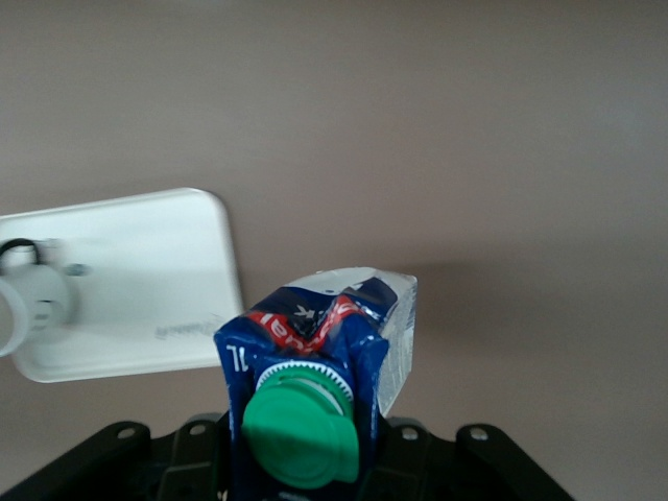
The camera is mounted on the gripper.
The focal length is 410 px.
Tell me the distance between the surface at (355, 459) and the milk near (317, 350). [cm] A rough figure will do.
3

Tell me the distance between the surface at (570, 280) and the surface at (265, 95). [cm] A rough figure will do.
41

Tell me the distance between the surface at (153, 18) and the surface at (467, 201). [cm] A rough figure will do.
41

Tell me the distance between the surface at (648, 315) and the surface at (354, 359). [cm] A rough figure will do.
51

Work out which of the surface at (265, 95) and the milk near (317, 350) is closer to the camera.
milk near (317, 350)

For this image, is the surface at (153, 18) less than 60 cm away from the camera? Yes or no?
yes

